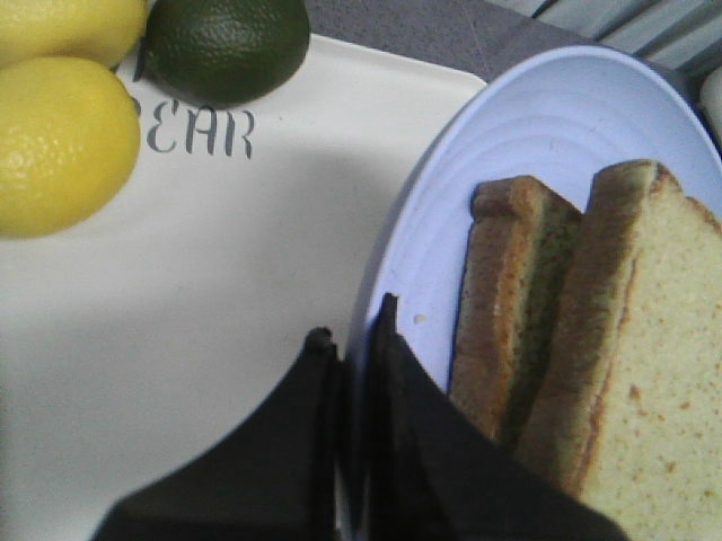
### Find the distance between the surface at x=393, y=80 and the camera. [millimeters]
About 414 mm.

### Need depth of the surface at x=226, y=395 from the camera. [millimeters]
About 254 mm.

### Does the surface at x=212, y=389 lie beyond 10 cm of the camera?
Yep.

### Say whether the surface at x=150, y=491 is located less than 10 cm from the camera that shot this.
Yep.

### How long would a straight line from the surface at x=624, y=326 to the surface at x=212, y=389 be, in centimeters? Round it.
About 18 cm.

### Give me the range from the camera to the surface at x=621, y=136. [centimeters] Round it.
About 21 cm.

